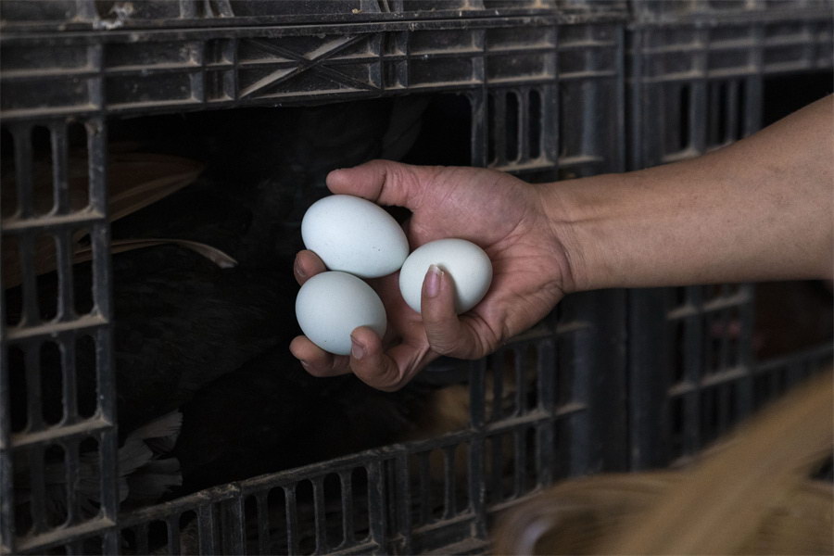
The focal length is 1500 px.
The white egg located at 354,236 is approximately 38 mm in width.
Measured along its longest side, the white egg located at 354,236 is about 56 mm.
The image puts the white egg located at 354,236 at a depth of 761 mm.
